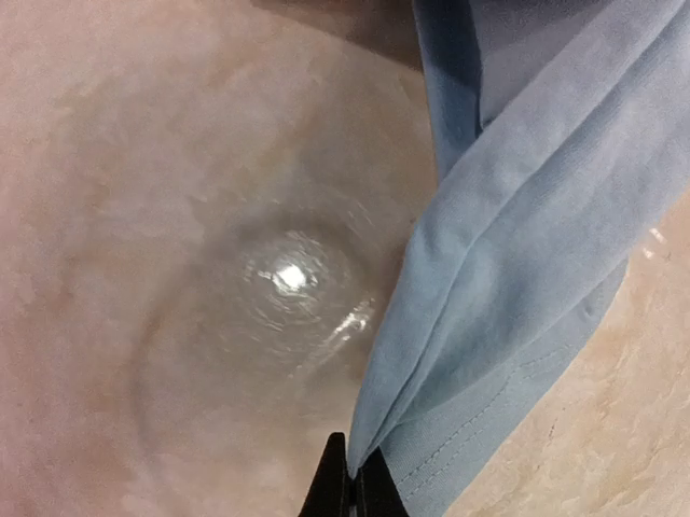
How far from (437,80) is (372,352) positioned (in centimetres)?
11.2

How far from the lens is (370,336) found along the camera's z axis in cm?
13.8

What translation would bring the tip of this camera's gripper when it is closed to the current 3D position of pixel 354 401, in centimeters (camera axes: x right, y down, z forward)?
(0.2, 0.3, 4.4)

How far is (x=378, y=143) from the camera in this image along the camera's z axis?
0.141m

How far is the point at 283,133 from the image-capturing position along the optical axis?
0.467 ft

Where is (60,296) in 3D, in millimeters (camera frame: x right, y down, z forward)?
(-132, 17, 141)

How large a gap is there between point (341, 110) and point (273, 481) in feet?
0.502

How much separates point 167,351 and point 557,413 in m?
0.165

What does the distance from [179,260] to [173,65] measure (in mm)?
89

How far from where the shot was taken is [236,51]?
0.144 metres

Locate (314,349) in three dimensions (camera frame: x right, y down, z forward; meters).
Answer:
(-0.012, 0.034, 0.139)

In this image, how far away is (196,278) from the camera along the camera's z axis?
140 millimetres

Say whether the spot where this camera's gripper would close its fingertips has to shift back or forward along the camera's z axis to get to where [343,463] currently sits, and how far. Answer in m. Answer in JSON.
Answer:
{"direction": "back", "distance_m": 0.019}

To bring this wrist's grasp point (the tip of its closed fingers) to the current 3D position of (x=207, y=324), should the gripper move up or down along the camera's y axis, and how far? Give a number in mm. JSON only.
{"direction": "up", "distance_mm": 25}

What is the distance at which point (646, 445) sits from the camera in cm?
13.5

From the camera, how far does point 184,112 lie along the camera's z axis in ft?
0.471

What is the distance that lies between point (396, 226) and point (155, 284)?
9.8 cm

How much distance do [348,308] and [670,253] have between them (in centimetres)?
15.8

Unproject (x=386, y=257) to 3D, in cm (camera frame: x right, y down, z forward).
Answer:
(1.5, 0.0, 13.9)

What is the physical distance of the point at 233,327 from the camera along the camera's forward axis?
5.49 inches

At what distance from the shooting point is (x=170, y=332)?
140 mm

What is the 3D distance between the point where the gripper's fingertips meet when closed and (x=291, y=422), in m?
0.050
